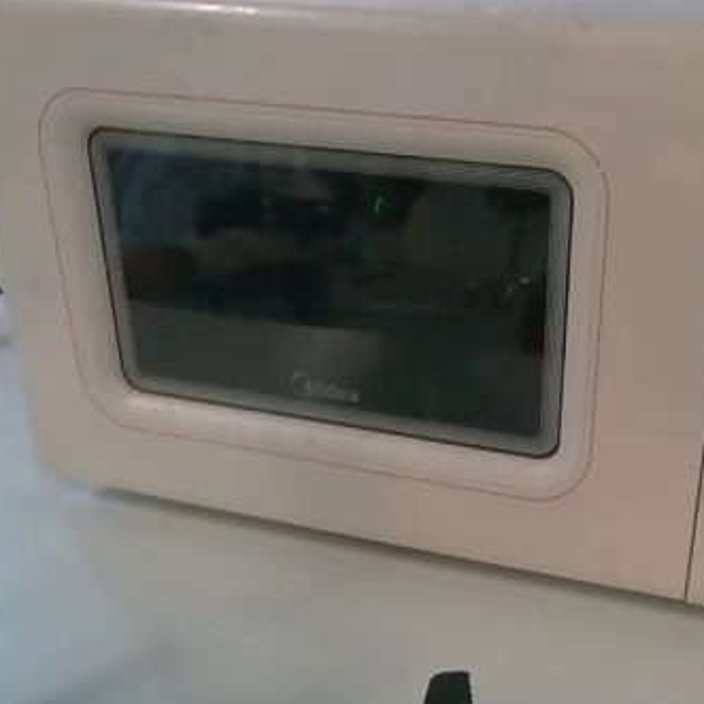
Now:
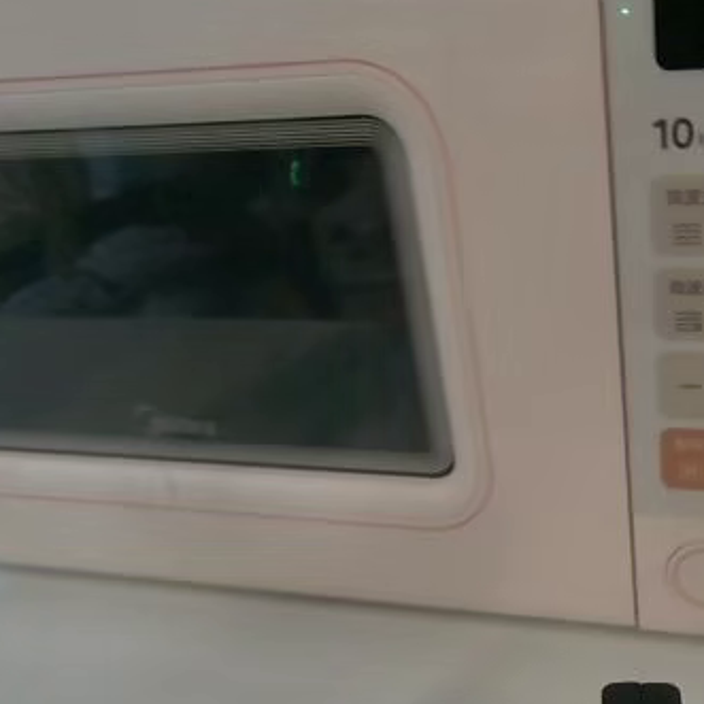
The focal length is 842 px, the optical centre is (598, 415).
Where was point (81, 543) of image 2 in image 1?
[213, 483]
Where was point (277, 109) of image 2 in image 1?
[482, 155]
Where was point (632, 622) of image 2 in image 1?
[681, 595]
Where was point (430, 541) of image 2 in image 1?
[525, 510]
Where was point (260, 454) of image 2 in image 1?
[393, 423]
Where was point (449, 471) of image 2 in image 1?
[552, 453]
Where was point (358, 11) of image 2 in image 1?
[563, 96]
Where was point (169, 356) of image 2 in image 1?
[335, 333]
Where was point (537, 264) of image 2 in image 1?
[660, 297]
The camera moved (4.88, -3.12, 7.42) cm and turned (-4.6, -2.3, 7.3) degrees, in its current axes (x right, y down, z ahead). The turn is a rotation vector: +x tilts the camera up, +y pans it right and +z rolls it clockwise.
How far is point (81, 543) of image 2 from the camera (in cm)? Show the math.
Same point in image 1: (213, 483)
Lens distortion: small
With the camera's turn undone = (213, 483) rotated by (4.6, 2.3, -7.3) degrees = (262, 460)
Disparity in x = 262 - 81 = 181 px
Pixels from centre = 262 - 598 = -336 px
Depth = (focal length * move right - pixels from centre * move ahead) / disparity = (842 * 4.88 - (-336) * 7.42) / 181 = (4108.96 - (-2493.12)) / 181 = 6602.08 / 181 = 36.5 cm
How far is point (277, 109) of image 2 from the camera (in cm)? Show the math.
Same point in image 1: (482, 155)
Lens distortion: small
With the camera's turn undone = (482, 155) rotated by (4.6, 2.3, -7.3) degrees = (476, 96)
Disparity in x = 476 - 277 = 199 px
Pixels from centre = 476 - 598 = -122 px
Depth = (focal length * move right - pixels from centre * move ahead) / disparity = (842 * 4.88 - (-122) * 7.42) / 199 = (4108.96 - (-905.24)) / 199 = 5014.2 / 199 = 25.2 cm
